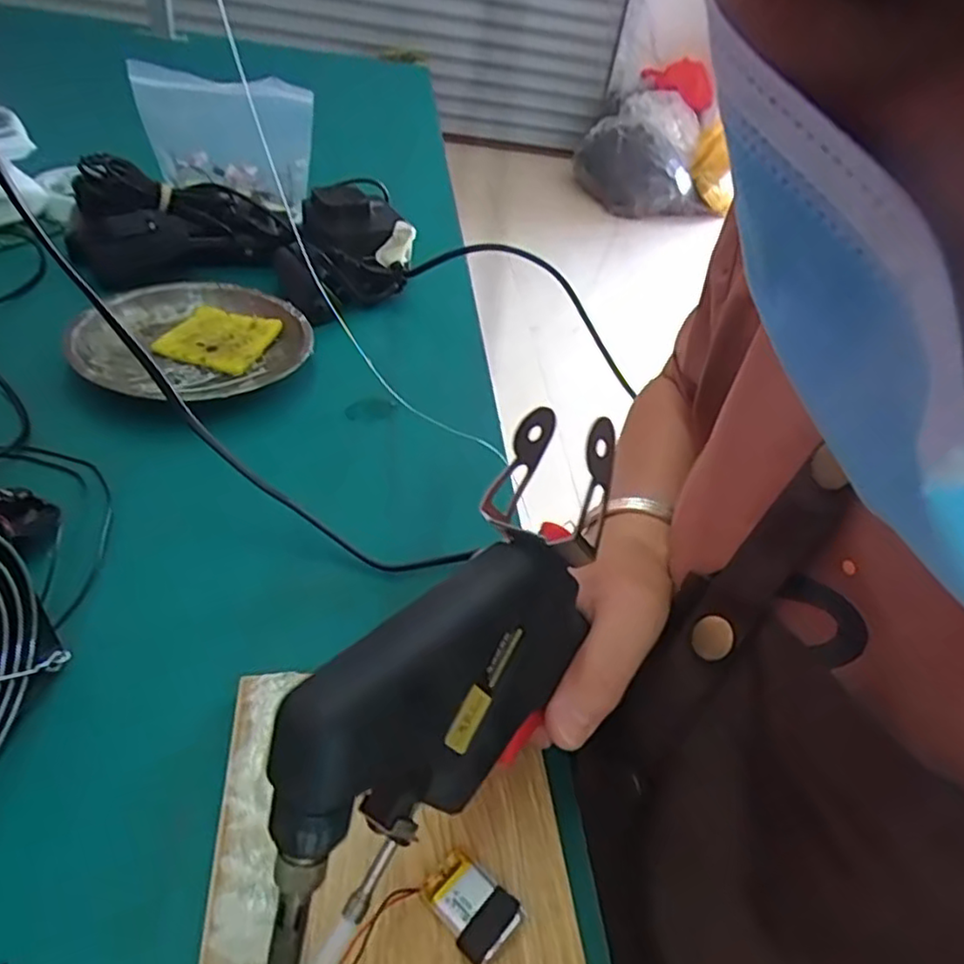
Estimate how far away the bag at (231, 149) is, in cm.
55.4
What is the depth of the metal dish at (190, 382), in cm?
45.9
